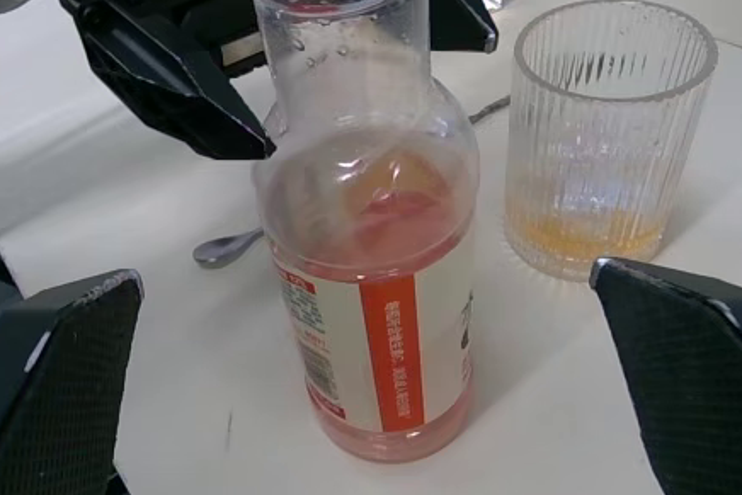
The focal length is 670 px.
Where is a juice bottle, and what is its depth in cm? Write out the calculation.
Pixel: (366, 189)
Endpoints: (275, 153), (472, 134)
Span in pixels = √((472 - 275)² + (153 - 134)²) = 198 px
True span ≈ 5.0 cm
Distance = focal length · true span / span in pixels = 670 · 5.0 / 198 = 16.9 cm
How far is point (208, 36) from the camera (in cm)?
20.5
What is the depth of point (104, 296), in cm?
8.9
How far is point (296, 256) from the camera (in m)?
0.172
